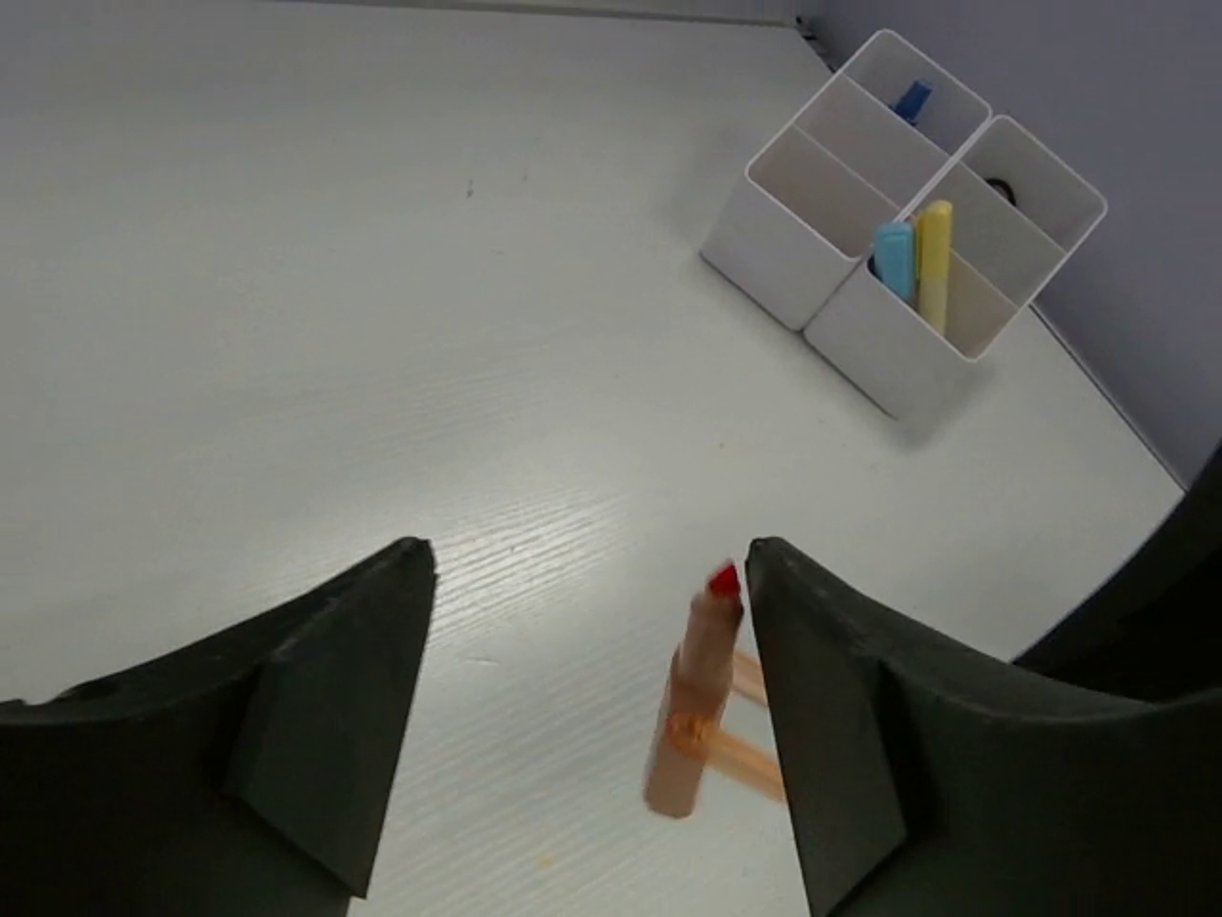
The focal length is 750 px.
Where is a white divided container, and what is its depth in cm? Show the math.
Location: (842, 170)
Opposite edges: (738, 288), (936, 65)
Size in pixels = √((936 − 738)² + (288 − 65)²) = 298 px
Physical size ≈ 19.9 cm
Distance from the camera = focal length × physical size / size in pixels = 750 × 19.9 / 298 = 50.1 cm
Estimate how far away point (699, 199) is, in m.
0.554
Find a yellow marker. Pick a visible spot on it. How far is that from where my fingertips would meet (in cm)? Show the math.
Where the fingertips would meet: pixel (587, 550), depth ≈ 14.9 cm
Yellow marker: pixel (936, 220), depth ≈ 42.8 cm
Forward = object depth − fingertip depth = 42.8 − 14.9 = 27.9 cm
Right of the fingertips ≈ 19.1 cm
Down from the fingertips ≈ -15.9 cm
Distance = √(forward² + right² + down²) = √(27.9² + 19.1² + (-15.9)²) = 37.4 cm
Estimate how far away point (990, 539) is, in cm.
48.4
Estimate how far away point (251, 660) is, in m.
0.085
